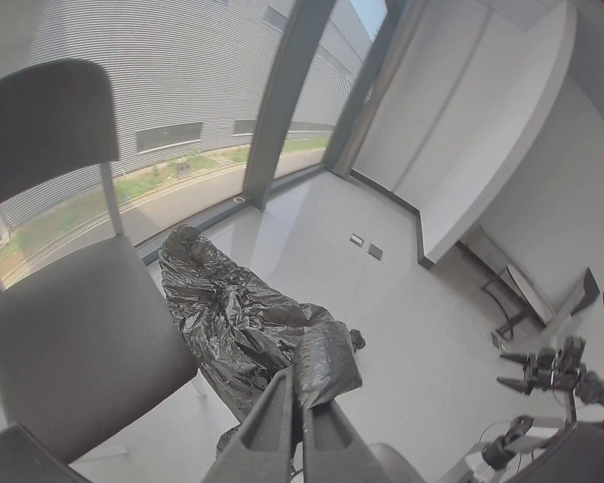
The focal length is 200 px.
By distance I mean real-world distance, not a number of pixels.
<question>What is the Euclidean distance between the spot at (412, 179) and the spot at (308, 178)? No need to be exact.</question>
<answer>141cm</answer>
<question>distance from camera to the spot at (414, 233)? No need to be exact.</question>
<answer>211cm</answer>
<question>Distance from the spot at (229, 178) to the spot at (168, 126)? No need to be exact.</question>
<answer>54cm</answer>
<question>The spot at (412, 179) or the spot at (168, 126), farther from camera?</question>
<answer>the spot at (412, 179)</answer>
